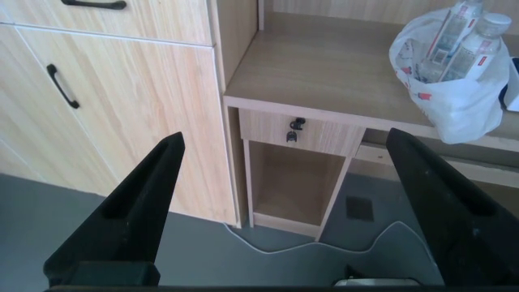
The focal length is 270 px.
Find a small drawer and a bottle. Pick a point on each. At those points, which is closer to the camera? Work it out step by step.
Small drawer: at (325, 137), depth: about 57.2 cm
Bottle: at (480, 45), depth: about 39.8 cm
Compare the depths: 39.8 < 57.2
Answer: bottle
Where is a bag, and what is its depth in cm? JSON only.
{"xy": [458, 102], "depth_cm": 42.3}
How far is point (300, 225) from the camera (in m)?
0.928
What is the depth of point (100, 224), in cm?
8.0
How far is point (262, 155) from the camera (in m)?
0.853
